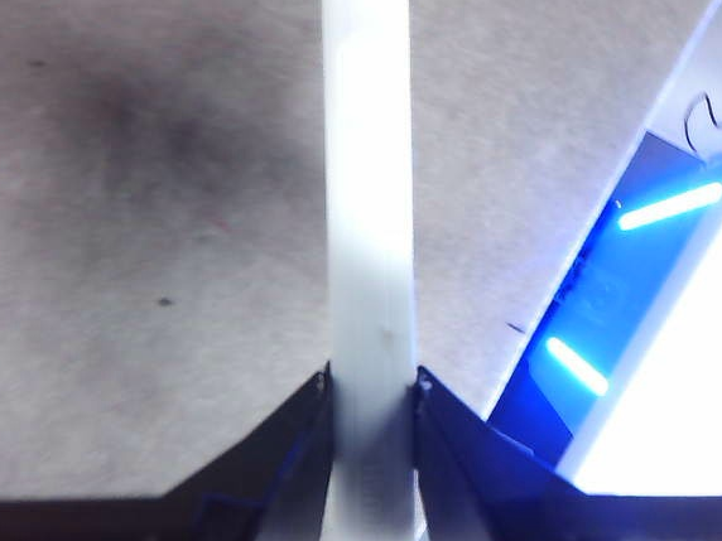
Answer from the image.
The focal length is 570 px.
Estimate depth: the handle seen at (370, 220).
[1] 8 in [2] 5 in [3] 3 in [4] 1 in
2
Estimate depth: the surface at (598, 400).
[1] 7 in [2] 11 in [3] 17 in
2
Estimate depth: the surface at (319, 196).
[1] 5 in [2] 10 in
2
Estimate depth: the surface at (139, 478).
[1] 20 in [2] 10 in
2
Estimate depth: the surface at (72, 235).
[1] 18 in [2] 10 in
2
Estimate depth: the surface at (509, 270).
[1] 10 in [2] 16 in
1
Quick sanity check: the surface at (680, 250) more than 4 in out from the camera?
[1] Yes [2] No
1
